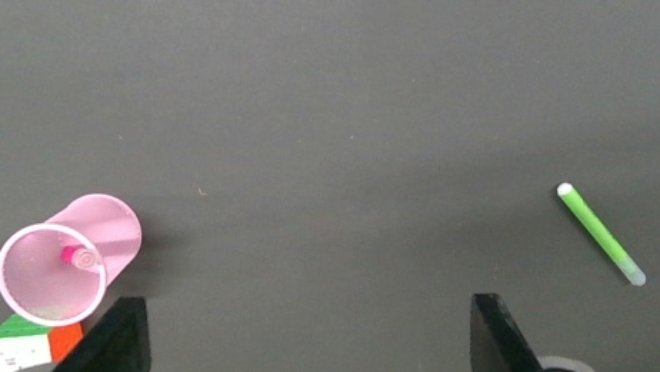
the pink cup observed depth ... 51.4 centimetres.
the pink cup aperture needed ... 8.2 centimetres.
